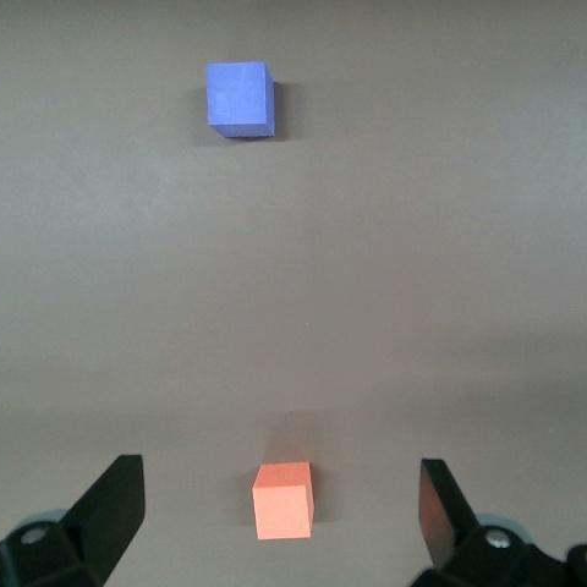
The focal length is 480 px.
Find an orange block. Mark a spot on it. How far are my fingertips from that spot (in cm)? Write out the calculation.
Where the fingertips would meet: pixel (286, 467), depth ~ 16.4 cm
Orange block: pixel (283, 495), depth ~ 52.6 cm
Forward = object depth - fingertip depth = 52.6 - 16.4 = 36.2 cm
Right of the fingertips ~ -2.7 cm
Down from the fingertips ~ 16.4 cm
Straight-line distance = sqrt(forward**2 + right**2 + down**2) = sqrt(36.2**2 + (-2.7)**2 + 16.4**2) = 39.8 cm
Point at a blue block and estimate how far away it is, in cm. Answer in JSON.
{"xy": [239, 88], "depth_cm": 47.1}
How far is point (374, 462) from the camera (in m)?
0.576
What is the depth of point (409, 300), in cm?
55.0
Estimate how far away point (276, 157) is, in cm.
53.7
